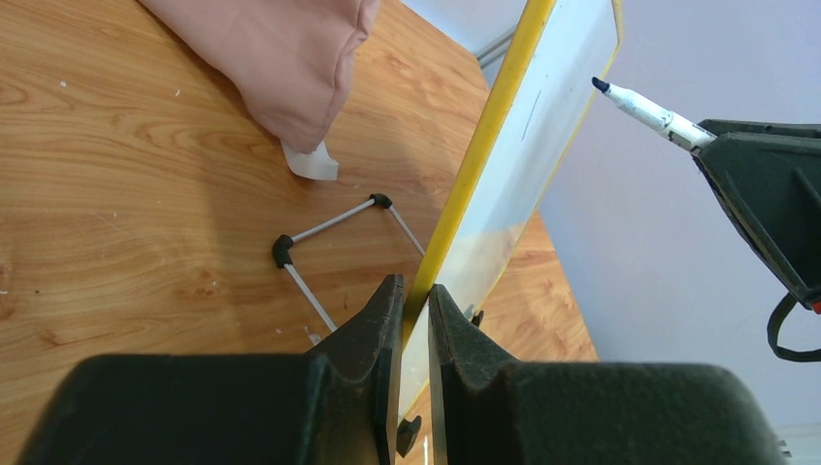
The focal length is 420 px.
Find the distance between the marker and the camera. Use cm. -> Close to 16 cm.
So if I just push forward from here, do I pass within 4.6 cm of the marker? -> No.
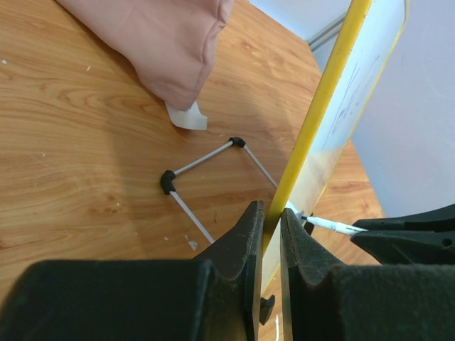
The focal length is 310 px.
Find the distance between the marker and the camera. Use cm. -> Close to 29 cm.
